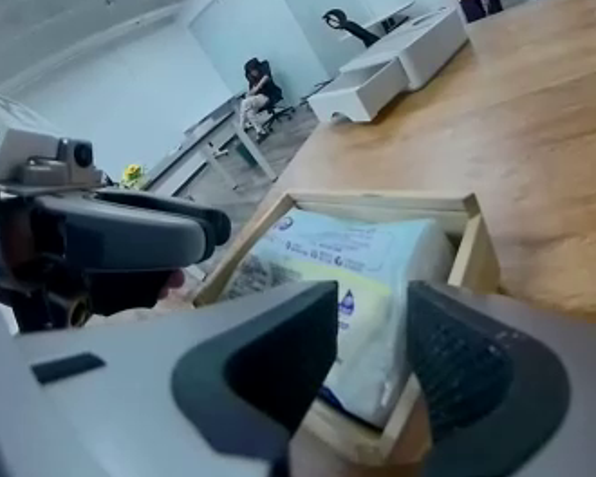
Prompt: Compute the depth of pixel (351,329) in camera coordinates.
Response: 12.5 centimetres.

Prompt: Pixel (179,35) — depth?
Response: 392.7 centimetres.

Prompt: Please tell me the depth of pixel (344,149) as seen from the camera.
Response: 41.7 centimetres.

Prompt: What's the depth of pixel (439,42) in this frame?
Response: 37.5 centimetres.

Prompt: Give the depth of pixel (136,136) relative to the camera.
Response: 405.6 centimetres.

